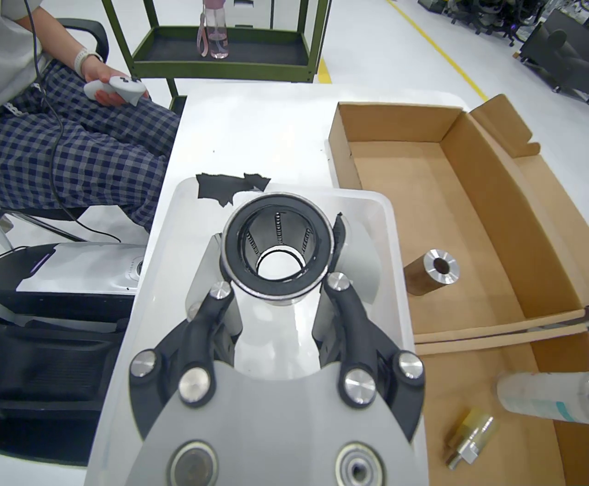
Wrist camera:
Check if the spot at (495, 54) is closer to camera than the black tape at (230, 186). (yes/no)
no

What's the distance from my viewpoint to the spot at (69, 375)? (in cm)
roughly 44.3 centimeters

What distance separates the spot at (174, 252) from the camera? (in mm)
roughly 212 millimeters

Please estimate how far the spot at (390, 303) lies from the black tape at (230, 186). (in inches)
roughly 6.6 inches

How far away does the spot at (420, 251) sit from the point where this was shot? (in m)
roughly 0.281 meters

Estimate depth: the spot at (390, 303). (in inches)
roughly 6.5 inches

